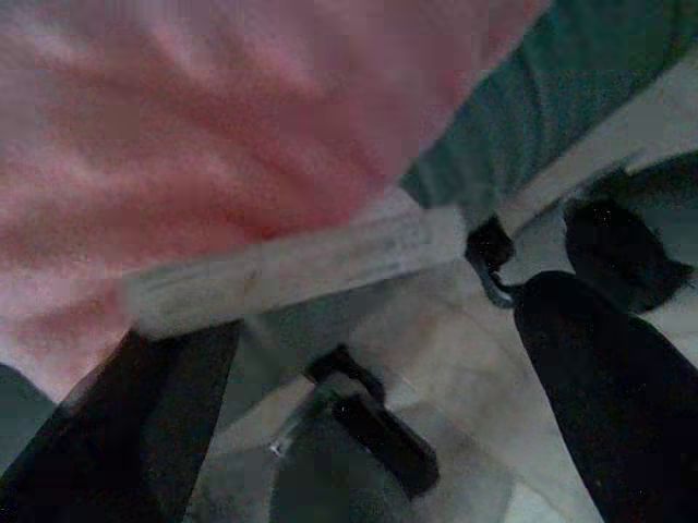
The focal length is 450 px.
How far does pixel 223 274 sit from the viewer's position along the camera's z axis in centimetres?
7.1

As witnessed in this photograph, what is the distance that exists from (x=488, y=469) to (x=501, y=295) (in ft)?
0.912

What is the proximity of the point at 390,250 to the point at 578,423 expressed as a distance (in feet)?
0.147

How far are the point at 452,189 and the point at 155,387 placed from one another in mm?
146

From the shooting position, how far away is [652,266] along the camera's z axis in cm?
29.5

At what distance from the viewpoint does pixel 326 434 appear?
291mm

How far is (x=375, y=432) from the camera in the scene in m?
0.288

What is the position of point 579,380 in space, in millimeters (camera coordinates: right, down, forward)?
(39, 21, 76)

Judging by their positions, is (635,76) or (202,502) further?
(202,502)

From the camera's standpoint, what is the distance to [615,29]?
7.45 inches

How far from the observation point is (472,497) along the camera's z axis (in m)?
0.678

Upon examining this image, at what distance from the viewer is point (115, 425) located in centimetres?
5.8

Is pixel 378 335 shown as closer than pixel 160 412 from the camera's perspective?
No

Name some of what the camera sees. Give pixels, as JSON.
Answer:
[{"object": "pillow", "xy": [218, 121]}]

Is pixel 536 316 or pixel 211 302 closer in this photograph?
pixel 211 302

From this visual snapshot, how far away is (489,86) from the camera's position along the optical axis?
0.172m

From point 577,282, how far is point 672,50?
0.204 metres

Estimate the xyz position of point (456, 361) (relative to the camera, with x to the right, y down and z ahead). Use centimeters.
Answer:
(14.5, 14.8, 64.1)
